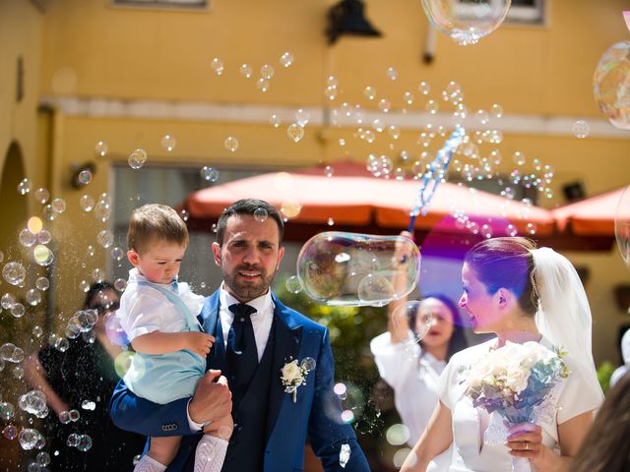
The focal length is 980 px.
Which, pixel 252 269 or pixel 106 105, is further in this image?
pixel 106 105

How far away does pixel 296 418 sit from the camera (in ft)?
10.4

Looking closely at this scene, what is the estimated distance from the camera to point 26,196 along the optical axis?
28.7ft

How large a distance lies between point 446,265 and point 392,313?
1.04 meters

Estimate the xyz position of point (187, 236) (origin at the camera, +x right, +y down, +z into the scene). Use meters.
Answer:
(-0.42, 0.00, 3.26)

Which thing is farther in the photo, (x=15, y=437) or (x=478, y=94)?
(x=478, y=94)

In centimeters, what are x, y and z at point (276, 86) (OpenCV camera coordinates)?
(-37, -143, 931)

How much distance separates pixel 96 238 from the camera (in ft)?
12.6

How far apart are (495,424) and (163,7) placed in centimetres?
694

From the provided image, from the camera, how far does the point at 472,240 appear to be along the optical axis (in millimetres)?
5863

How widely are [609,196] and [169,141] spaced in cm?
373

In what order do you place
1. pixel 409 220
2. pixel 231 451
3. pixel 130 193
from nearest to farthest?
pixel 231 451
pixel 409 220
pixel 130 193

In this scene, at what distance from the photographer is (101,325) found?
3633 mm

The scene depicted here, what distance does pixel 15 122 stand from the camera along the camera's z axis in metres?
8.45

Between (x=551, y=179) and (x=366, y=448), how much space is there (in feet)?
18.9

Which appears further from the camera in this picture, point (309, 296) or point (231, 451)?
point (309, 296)

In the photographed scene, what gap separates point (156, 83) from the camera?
9.17 meters

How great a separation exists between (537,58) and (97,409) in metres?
7.06

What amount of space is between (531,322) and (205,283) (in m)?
1.23

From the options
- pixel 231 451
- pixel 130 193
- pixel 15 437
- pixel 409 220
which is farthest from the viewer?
pixel 130 193

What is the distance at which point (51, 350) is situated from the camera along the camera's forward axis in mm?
3645

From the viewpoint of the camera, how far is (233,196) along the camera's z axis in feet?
19.7

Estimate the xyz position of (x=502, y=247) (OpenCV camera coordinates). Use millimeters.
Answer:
(647, 39, 3387)
